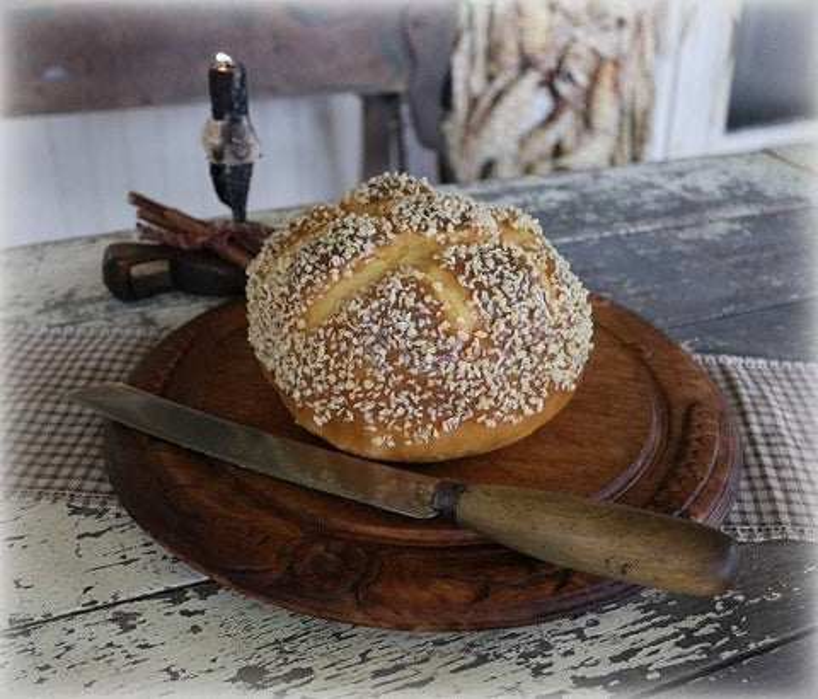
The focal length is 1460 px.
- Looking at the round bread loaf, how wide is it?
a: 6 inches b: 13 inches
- a
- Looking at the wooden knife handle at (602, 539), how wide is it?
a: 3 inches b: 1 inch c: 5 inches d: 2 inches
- b
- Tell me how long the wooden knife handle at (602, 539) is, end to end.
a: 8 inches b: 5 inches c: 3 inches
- b
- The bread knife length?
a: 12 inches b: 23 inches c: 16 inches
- a
